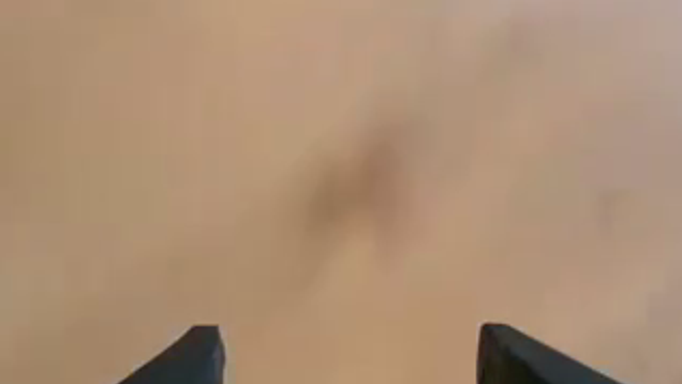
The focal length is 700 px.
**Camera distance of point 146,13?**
19.5cm

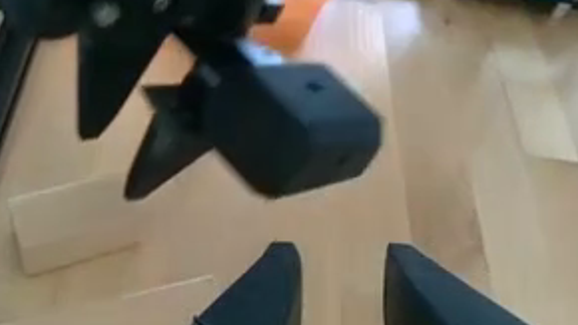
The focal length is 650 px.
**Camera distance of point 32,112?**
39.0cm

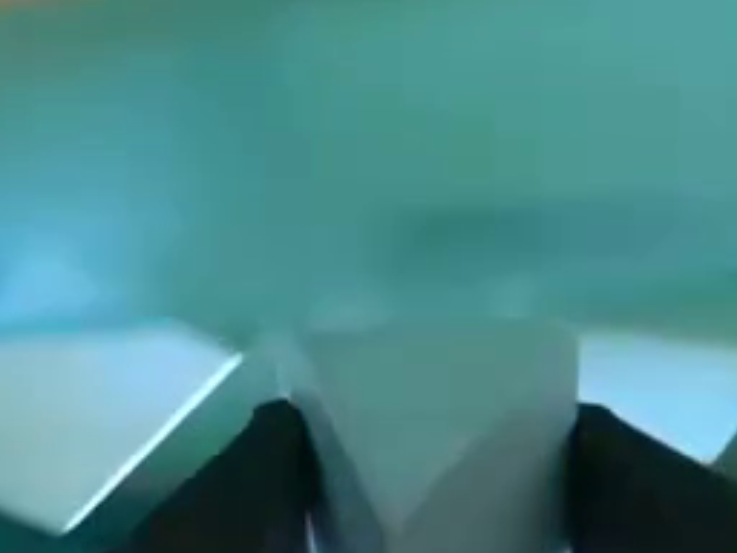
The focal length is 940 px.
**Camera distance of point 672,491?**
7.7cm

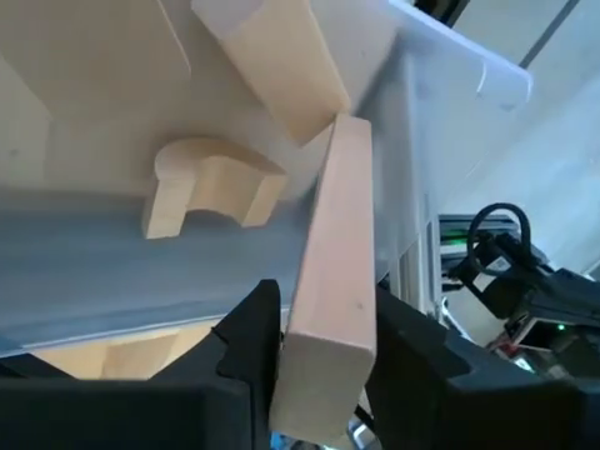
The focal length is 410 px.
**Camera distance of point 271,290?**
9.6cm

